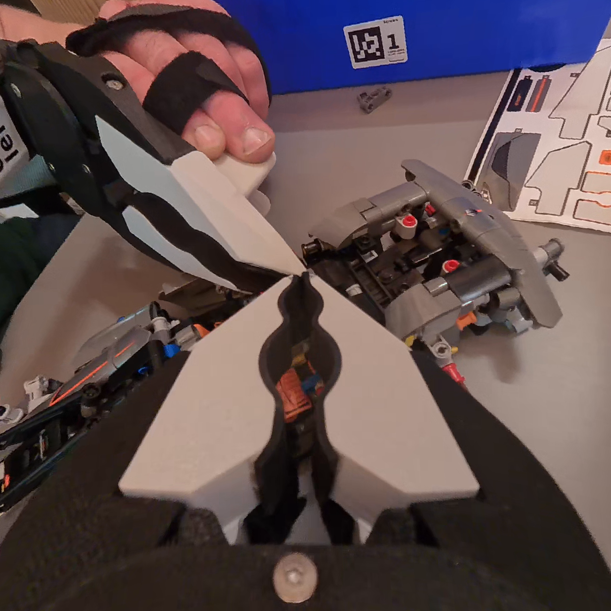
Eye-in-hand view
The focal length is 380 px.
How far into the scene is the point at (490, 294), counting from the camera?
Approximately 15.6 centimeters
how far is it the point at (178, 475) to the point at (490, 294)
Approximately 13.8 centimeters
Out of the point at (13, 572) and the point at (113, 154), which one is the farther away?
The point at (113, 154)
